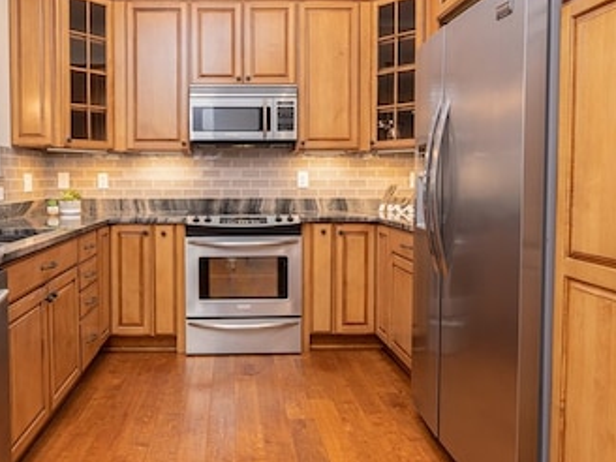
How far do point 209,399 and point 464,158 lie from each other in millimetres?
1751

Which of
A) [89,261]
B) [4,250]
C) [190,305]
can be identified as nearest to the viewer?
[4,250]

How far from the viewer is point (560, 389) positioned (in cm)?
166

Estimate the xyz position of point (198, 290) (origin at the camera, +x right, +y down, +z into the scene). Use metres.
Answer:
(-0.75, 0.39, 3.29)

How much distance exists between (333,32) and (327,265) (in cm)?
166

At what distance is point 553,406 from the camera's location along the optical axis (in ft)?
5.53

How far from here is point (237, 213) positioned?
12.6 feet

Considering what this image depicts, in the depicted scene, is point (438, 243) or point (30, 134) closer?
point (438, 243)

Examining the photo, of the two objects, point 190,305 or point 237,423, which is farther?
point 190,305

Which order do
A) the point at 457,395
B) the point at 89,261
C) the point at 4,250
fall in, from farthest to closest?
the point at 89,261
the point at 457,395
the point at 4,250

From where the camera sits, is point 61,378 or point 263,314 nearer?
point 61,378

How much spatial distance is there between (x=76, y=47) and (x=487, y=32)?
262cm

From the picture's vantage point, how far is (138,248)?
10.7ft

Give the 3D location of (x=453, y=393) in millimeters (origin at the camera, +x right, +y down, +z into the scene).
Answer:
(537, 621, 2085)

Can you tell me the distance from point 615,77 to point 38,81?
2988 mm

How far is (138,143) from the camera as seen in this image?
11.3ft

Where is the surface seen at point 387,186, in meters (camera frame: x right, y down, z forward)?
(0.58, -0.35, 4.01)

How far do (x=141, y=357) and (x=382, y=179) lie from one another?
2.24m

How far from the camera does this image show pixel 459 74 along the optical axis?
196cm

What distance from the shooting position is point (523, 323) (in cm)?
168

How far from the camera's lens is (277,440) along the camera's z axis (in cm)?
228

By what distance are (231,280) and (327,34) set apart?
6.14 ft

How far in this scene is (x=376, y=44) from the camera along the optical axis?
3.59 meters
